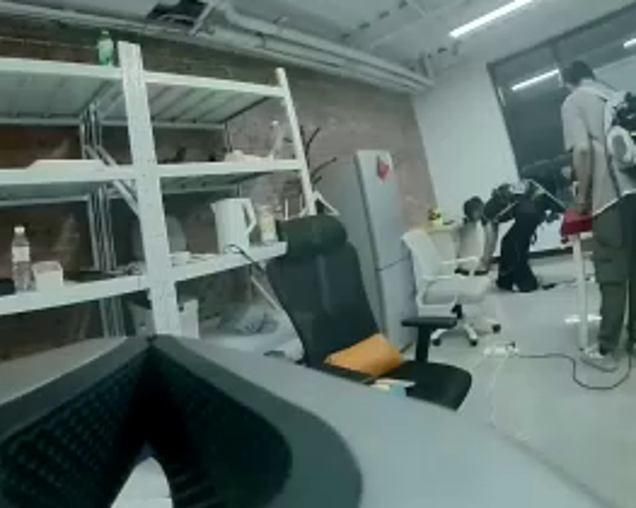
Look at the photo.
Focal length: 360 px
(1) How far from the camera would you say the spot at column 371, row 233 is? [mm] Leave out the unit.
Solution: 2600
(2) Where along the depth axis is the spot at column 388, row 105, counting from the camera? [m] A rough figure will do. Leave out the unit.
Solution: 4.38
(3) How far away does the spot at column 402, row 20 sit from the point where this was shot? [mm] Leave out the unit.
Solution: 3145
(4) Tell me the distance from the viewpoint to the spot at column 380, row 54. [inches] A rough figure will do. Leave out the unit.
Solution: 155
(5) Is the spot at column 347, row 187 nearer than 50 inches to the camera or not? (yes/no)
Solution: no
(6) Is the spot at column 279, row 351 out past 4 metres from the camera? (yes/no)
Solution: no
